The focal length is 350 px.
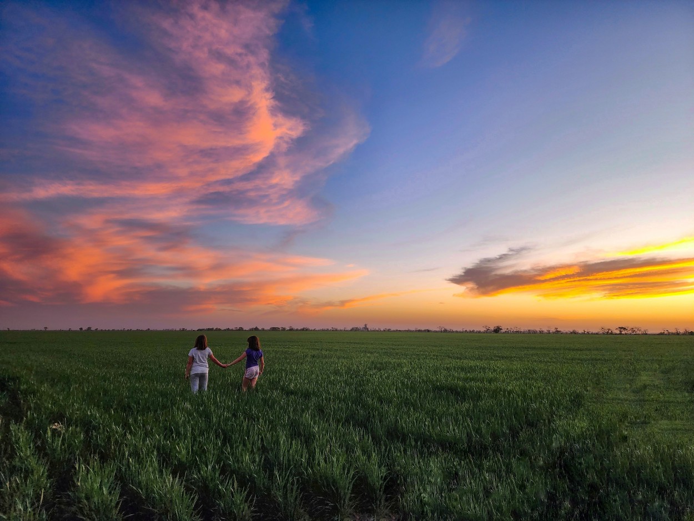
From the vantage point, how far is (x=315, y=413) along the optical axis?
8.44 metres

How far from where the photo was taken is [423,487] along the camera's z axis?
15.7 ft

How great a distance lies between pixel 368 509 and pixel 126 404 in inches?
314

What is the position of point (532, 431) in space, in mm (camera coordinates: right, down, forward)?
(3999, 3687, 7660)

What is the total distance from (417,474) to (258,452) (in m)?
2.59

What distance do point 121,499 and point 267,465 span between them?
1.91 metres

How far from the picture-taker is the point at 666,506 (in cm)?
436

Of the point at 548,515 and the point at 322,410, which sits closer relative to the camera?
the point at 548,515

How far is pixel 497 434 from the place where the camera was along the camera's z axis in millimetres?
7375

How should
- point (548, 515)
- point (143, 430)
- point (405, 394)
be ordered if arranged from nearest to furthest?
point (548, 515), point (143, 430), point (405, 394)

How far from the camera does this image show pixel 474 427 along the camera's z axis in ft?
24.3

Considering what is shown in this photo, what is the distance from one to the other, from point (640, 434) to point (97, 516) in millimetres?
10230

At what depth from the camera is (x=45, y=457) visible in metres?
5.80

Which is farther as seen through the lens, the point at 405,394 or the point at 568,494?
the point at 405,394

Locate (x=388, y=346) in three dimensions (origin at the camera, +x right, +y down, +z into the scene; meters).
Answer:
(5.36, 11.04, 45.38)

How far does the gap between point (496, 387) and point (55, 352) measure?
39.2 metres

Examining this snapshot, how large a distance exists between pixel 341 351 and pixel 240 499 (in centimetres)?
3195

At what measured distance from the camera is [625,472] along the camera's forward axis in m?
5.45

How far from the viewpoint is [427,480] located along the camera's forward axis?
195 inches

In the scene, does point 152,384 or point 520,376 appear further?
point 520,376

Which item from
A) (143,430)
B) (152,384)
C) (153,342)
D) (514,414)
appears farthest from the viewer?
(153,342)

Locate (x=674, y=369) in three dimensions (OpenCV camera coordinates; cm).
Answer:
(2071, 689, 2241)

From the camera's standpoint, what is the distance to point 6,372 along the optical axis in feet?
53.2
